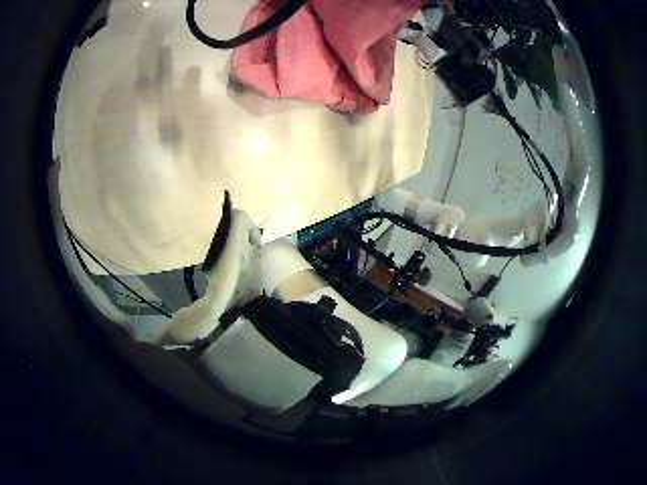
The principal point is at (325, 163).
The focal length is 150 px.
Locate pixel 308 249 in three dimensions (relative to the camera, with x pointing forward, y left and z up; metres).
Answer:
(0.401, 0.050, -0.246)

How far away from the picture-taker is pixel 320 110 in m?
0.243

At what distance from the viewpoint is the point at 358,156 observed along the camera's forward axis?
34.7 centimetres

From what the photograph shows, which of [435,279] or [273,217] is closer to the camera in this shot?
[273,217]

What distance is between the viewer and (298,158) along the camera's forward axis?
24.2 cm

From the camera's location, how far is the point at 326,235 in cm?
43.5

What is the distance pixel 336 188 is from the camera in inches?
12.84

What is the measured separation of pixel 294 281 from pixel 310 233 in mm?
191

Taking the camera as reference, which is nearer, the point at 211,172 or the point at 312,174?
the point at 211,172

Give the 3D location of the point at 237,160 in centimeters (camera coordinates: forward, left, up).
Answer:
(18.0, 11.4, 0.4)

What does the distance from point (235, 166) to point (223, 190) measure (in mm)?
37

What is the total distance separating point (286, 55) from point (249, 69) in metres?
0.038

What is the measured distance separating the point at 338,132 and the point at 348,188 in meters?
0.142

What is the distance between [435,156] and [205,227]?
1380mm

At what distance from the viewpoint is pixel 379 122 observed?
0.365 meters

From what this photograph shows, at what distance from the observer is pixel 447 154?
3.215 feet

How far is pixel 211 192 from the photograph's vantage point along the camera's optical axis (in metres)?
0.166

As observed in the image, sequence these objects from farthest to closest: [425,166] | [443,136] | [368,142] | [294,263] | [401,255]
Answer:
[401,255], [425,166], [443,136], [368,142], [294,263]

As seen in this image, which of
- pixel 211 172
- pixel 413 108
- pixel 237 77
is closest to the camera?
pixel 237 77

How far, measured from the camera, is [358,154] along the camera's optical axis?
34.5cm

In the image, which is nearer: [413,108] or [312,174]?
[312,174]

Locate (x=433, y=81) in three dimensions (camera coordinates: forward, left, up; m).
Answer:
(0.617, -0.552, 0.420)

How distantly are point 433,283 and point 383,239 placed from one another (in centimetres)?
85.3
